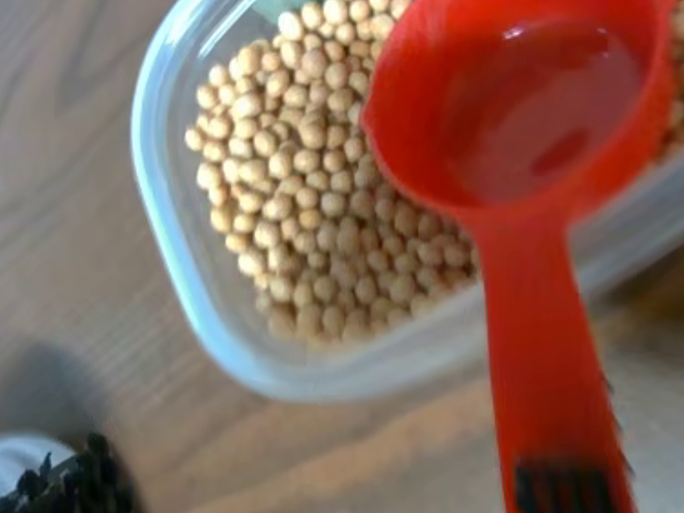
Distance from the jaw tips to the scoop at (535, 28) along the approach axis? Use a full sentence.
Ignoring sideways offset, the scoop at (535, 28) is ahead of the fingertips along the tool axis by 0.076 meters.
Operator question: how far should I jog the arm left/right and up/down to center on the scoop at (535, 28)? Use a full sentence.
Aligning the claw with the scoop at (535, 28) in the gripper frame takes 0.032 meters right and 0.065 meters up.
